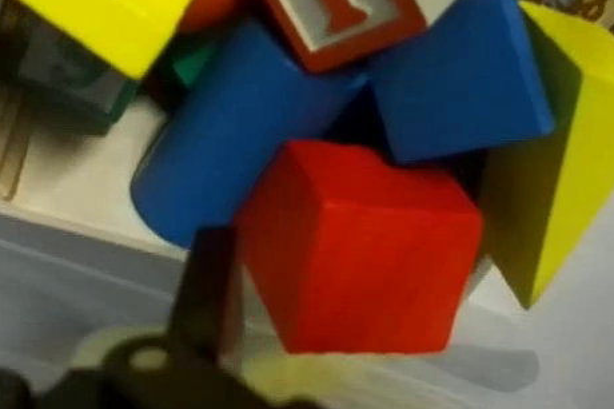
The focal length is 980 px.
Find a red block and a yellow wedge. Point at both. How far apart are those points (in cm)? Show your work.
Red block: at (361, 247), depth ≈ 19.0 cm
Yellow wedge: at (593, 134), depth ≈ 18.3 cm
Gap in the image plane ≈ 4.8 cm
Depth gap = 19.0 - 18.3 = 0.7 cm
Distance = sqrt(gap in the image plane^2 + depth gap^2) = sqrt(4.8^2 + 0.7^2) = 4.9 cm
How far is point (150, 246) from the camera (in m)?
0.23
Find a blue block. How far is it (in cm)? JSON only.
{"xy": [463, 79], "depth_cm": 18.7}
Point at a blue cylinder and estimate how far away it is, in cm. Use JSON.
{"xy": [246, 134], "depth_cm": 20.4}
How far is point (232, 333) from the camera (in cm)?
14.0
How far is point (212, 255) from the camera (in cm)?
14.2
